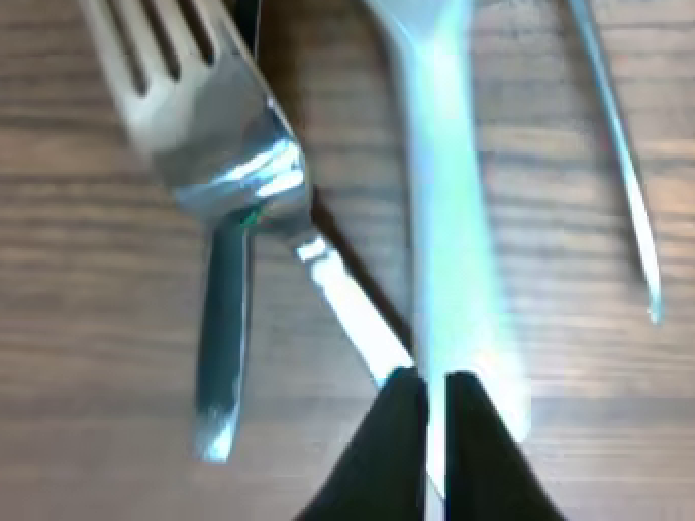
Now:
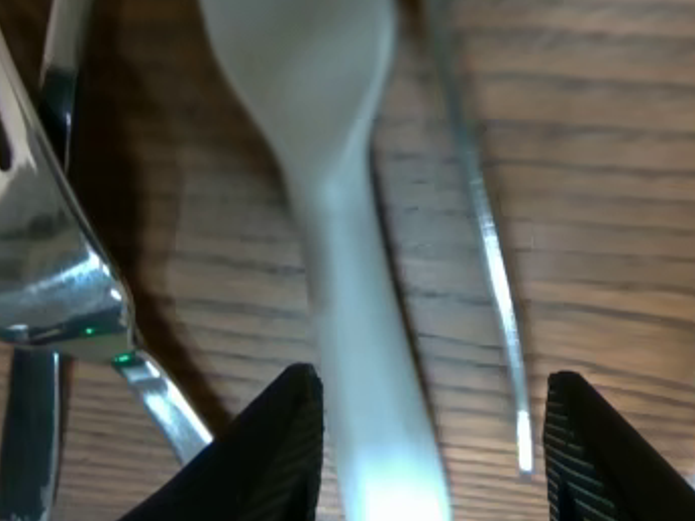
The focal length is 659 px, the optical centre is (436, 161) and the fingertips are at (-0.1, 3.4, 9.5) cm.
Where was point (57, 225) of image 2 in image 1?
[253, 109]
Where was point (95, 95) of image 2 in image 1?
[268, 5]
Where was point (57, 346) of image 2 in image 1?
[252, 231]
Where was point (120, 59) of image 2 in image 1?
out of view
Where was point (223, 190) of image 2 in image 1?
[367, 83]
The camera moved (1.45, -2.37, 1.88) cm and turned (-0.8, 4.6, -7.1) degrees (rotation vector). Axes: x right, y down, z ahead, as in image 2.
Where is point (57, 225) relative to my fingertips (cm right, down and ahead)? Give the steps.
In image 1: (253, 109)
Lens distortion: small
With the camera's turn undone = (253, 109) rotated by (0.8, -4.6, 7.1) degrees = (203, 72)
Disparity in y = 72 - 225 = -153 px
Pixels from centre = 72 - 161 = -89 px
Depth = (focal length × move down - pixels from centre × move ahead) / disparity = (659 × (-2.37) - (-89) × 1.88) / (-153) = (-1561.83 - (-167.32)) / (-153) = -1394.51 / (-153) = 9.1 cm
Right of the camera = (x - centre x) × depth / focal length = (57 - 436) × 9.1 / 659 = -5.2 cm
Down from the camera = (y - centre y) × depth / focal length = (225 - 161) × 9.1 / 659 = 0.9 cm
From the fingertips = (right, down, depth) - fingertips = (-5.2, 0.9, 9.1) - (-0.1, 3.4, 9.5) = (-5.1, -2.5, -0.4) cm
Between the fingers? no
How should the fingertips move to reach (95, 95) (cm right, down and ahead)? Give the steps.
In image 1: (268, 5)
Lens distortion: small
With the camera's turn undone = (268, 5) rotated by (0.8, -4.6, 7.1) degrees = (232, -32)
Disparity in x = 232 - 95 = 137 px
Pixels from centre = 232 - 436 = -204 px
Depth = (focal length × move right - pixels from centre × move ahead) / disparity = (659 × 1.45 - (-204) × 1.88) / 137 = (955.55 - (-383.52)) / 137 = 1339.07 / 137 = 9.8 cm
Right of the camera = (x - centre x) × depth / focal length = (95 - 436) × 9.8 / 659 = -5.1 cm
Down from the camera = (y - centre y) × depth / focal length = (95 - 161) × 9.8 / 659 = -1.0 cm
From the fingertips = (right, down, depth) - fingertips = (-5.1, -1.0, 9.8) - (-0.1, 3.4, 9.5) = (-5.0, -4.4, 0.3) cm
Between the fingers? no
